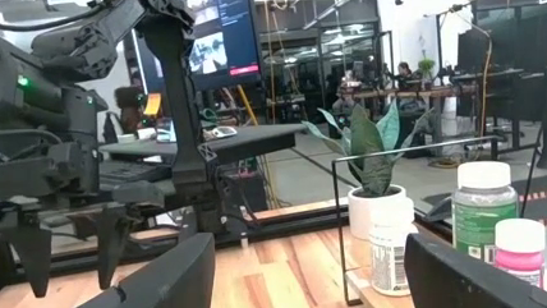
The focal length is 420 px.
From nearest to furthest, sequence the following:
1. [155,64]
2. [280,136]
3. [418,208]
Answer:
[418,208]
[280,136]
[155,64]

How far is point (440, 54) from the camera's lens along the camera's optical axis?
4.640 m

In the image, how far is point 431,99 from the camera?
171.43 inches

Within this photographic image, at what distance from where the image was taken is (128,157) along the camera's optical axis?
1282 millimetres

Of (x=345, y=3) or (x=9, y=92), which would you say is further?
(x=345, y=3)

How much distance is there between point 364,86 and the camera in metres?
4.842

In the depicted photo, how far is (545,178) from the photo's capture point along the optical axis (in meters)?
3.416

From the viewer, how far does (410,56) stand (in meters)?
4.976

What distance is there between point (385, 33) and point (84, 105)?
193.56 inches

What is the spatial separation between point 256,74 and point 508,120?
131.78 inches

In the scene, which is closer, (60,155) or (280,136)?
(60,155)

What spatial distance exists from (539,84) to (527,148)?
0.564 metres

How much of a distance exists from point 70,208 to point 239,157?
73.3 cm

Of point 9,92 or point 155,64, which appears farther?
point 155,64

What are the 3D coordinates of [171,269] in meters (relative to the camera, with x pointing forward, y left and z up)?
(0.080, 0.020, -0.023)

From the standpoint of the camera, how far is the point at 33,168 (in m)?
0.353

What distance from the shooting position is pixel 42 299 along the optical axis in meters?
0.614

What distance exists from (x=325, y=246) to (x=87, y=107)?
0.426m

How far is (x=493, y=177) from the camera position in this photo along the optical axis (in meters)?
0.411

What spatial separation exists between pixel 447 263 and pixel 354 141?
0.548 meters

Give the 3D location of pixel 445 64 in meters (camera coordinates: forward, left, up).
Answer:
(4.605, -1.910, 0.988)

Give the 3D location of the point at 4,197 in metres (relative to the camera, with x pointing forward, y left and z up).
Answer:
(0.367, 0.241, -0.039)

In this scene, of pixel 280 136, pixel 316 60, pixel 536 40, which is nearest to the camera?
pixel 280 136
